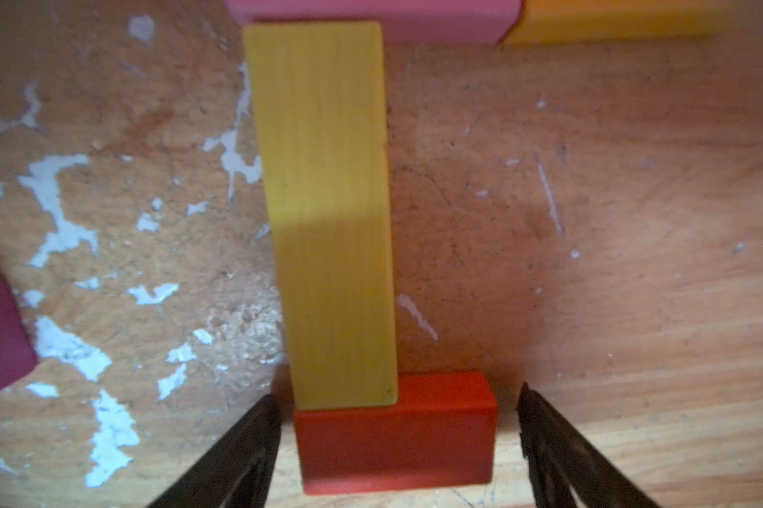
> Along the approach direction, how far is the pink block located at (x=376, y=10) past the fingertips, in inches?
0.5in more.
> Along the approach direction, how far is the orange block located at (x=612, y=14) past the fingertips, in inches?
0.6in more.
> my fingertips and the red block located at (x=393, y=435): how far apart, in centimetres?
That's about 1.1cm.
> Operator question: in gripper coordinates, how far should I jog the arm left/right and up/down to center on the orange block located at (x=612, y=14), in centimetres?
Move the gripper 4.6cm to the right and 10.2cm up.
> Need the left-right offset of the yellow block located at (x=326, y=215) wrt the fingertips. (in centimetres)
Just about 1.9cm to the left.
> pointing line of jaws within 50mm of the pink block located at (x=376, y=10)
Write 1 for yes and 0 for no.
0
